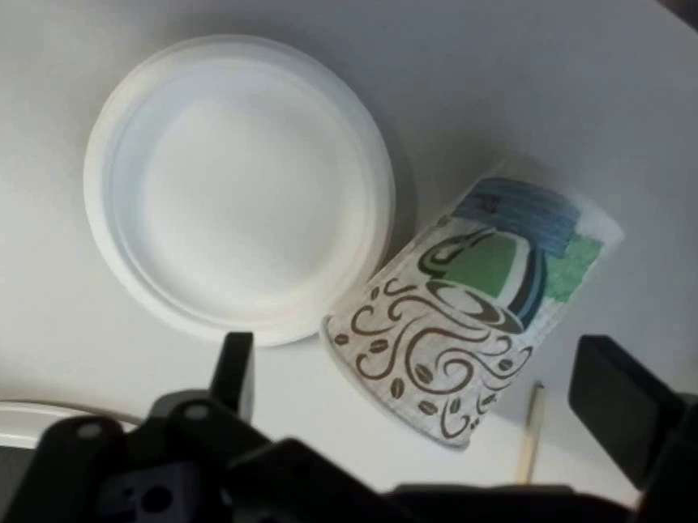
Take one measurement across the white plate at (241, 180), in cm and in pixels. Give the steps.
Actual size ≈ 15.1 cm
Edges: (131, 292), (342, 82)
Size in pixels = sqrt((342 - 131)^2 + (292 - 82)^2) = 298 px
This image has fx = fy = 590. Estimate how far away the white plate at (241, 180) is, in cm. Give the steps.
Distance = focal length * actual size / size in pixels = 590 * 15.1 / 298 = 29.9 cm
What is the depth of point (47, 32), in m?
0.281
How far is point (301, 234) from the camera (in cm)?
30.3
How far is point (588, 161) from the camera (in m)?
0.275
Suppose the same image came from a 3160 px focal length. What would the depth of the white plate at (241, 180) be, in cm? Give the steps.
Distance = focal length * actual size / size in pixels = 3160 * 15.1 / 298 = 160.1 cm
